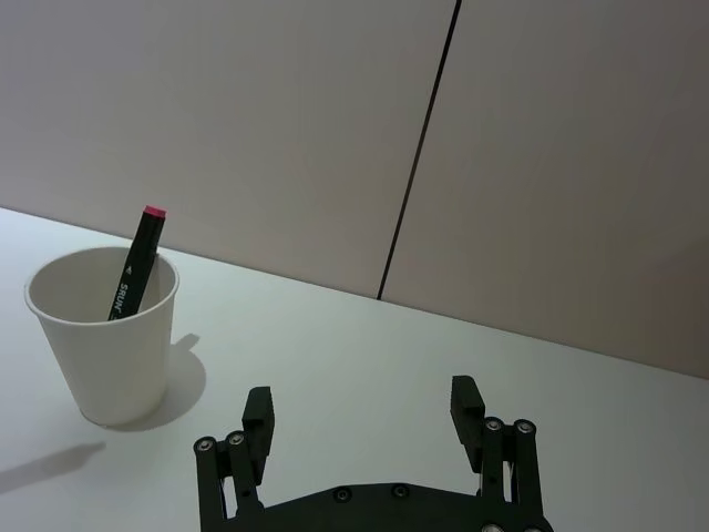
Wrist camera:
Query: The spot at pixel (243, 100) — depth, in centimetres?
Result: 42.3 centimetres
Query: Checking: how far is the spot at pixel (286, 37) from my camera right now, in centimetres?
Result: 38.5 centimetres
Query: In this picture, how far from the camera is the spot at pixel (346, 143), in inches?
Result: 16.9 inches
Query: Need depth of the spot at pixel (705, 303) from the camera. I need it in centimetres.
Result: 46.0 centimetres
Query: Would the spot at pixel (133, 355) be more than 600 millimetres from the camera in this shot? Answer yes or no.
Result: No
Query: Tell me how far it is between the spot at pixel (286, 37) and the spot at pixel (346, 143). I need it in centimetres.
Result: 10.8 centimetres
